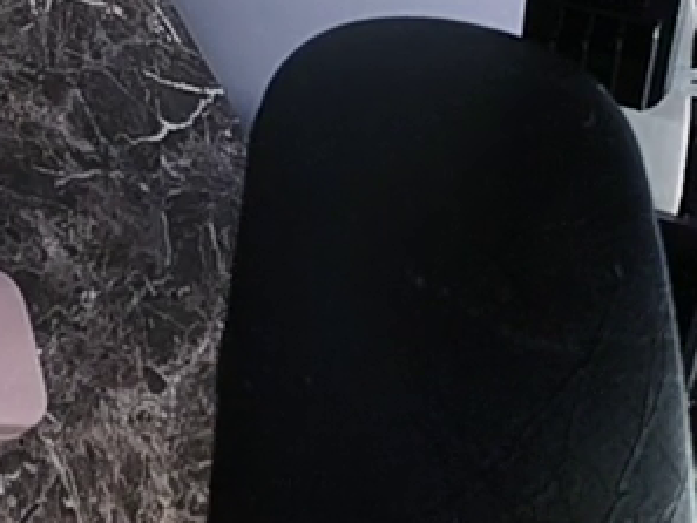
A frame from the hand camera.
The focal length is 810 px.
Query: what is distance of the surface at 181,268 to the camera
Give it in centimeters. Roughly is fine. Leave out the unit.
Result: 50
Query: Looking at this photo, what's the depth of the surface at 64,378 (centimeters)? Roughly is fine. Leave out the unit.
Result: 37
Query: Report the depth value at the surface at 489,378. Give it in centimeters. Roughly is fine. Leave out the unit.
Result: 9
